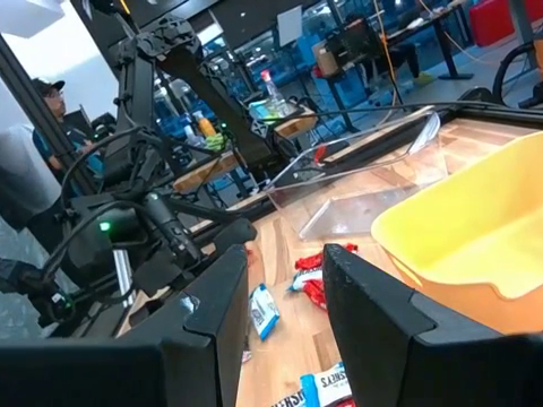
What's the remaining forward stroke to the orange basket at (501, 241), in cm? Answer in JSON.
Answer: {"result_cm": 22.4}
